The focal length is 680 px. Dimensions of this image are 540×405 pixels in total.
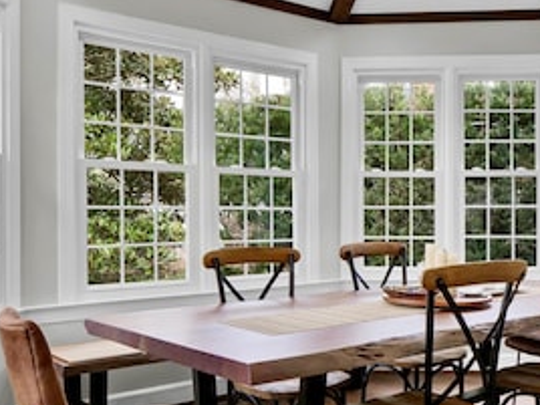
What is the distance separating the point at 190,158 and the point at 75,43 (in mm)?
986

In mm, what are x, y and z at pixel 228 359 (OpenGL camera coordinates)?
(-108, -435, -1900)

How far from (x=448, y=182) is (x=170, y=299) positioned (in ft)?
7.40

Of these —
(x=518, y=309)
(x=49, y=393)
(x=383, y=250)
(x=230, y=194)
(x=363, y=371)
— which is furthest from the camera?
(x=230, y=194)

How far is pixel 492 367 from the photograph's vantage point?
240 cm

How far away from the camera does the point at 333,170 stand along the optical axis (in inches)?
203

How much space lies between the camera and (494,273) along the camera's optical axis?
2.20 metres

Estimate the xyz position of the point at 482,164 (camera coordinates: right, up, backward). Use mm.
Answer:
(1658, 298, -5165)

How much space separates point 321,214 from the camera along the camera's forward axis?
16.7 feet

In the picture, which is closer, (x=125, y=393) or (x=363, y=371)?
(x=363, y=371)

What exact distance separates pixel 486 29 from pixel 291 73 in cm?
153

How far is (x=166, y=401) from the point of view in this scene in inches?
171

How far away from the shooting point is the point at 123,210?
173 inches

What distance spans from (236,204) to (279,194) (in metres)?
0.37

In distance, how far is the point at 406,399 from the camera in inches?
98.0

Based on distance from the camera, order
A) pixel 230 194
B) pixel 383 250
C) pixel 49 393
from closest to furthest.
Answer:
pixel 49 393 < pixel 383 250 < pixel 230 194

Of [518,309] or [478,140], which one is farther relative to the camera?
[478,140]

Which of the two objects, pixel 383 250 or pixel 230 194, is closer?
pixel 383 250

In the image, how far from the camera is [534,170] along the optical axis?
16.6 ft

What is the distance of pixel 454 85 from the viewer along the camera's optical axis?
5144mm

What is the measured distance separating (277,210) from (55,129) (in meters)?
1.64

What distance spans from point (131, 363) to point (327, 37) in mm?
2865

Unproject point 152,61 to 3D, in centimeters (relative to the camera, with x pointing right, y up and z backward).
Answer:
(-74, 91, -455)
